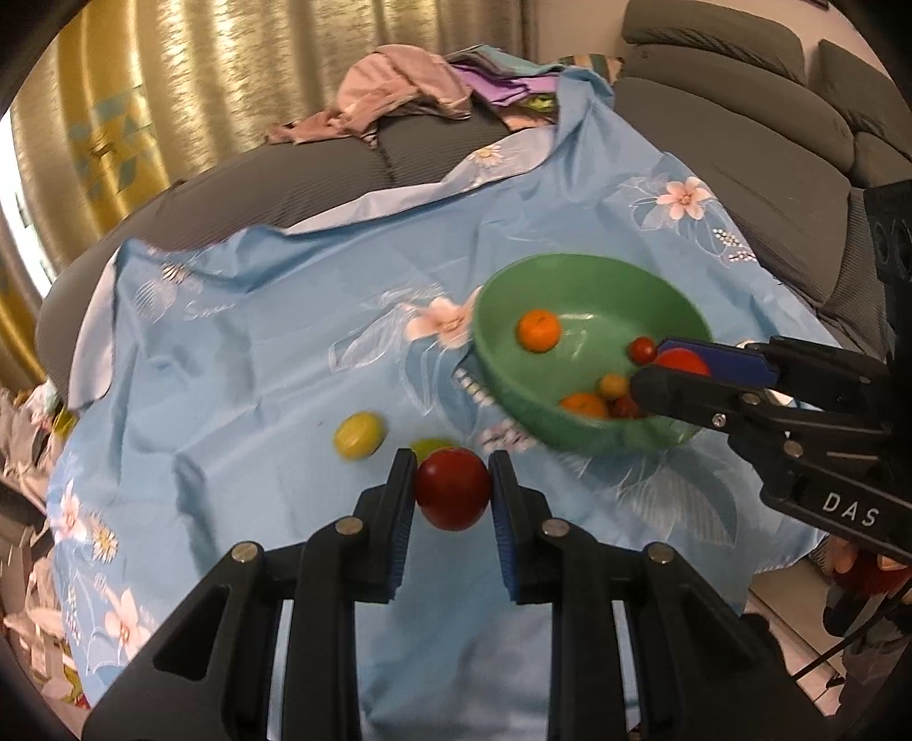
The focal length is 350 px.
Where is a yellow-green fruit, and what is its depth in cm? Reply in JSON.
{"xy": [359, 436], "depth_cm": 26.4}
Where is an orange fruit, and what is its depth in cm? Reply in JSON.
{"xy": [540, 330], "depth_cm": 32.0}
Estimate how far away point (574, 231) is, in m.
0.52
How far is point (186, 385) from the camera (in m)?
0.33
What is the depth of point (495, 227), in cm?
47.7
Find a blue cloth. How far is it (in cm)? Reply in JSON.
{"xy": [248, 343], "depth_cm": 37.8}
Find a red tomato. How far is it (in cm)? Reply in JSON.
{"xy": [451, 479], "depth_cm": 10.8}
